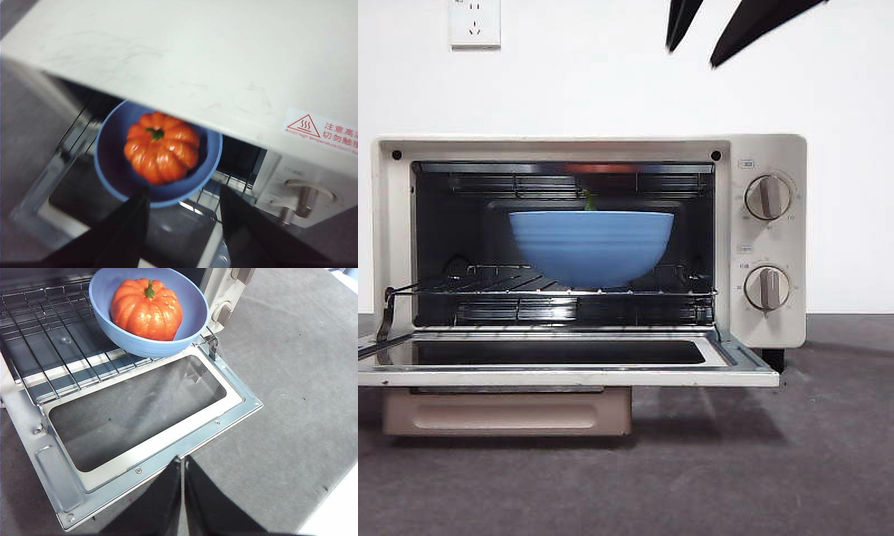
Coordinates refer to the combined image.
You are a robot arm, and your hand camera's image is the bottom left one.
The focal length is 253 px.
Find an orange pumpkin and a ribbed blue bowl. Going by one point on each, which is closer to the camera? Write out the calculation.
Orange pumpkin: pixel (146, 310), depth ≈ 29.0 cm
Ribbed blue bowl: pixel (190, 302), depth ≈ 34.3 cm
Compare the depths: 29.0 < 34.3
Answer: orange pumpkin
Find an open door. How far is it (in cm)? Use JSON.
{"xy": [235, 398], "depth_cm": 36.8}
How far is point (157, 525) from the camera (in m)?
0.068
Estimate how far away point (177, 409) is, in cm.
37.7
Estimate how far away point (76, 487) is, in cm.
25.4
